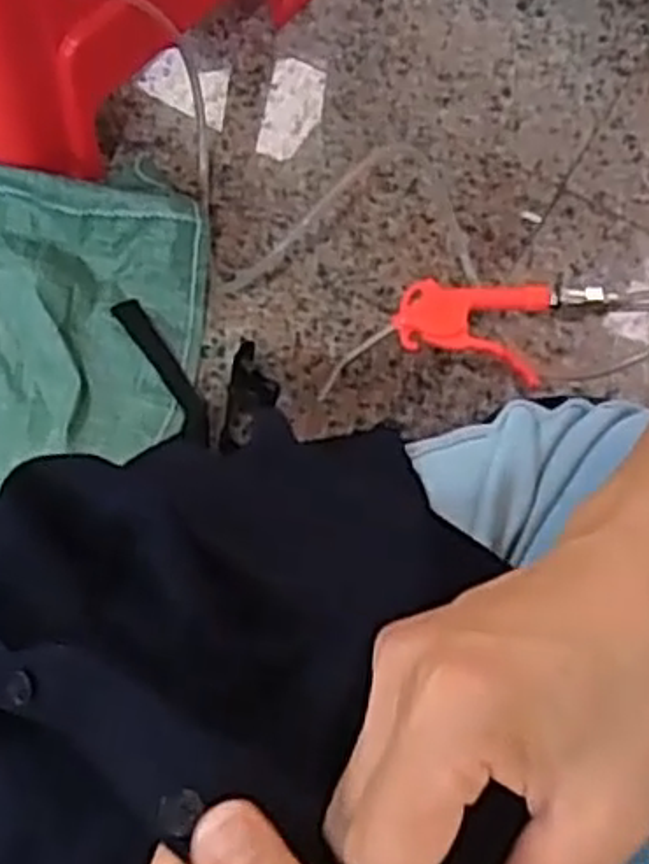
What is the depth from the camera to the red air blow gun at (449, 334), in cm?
88.6
